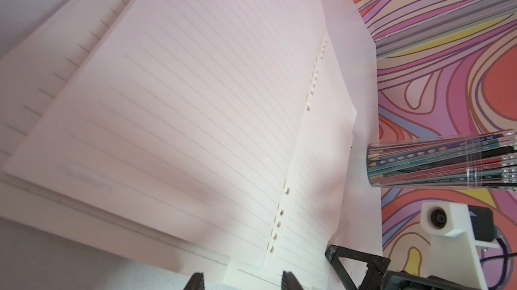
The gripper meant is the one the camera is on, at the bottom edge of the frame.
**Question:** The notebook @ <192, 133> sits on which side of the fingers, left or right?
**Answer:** left

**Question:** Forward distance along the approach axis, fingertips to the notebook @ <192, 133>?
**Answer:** 53 mm

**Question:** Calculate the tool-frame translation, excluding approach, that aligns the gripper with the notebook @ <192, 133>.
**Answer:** 28 mm to the left, 49 mm up

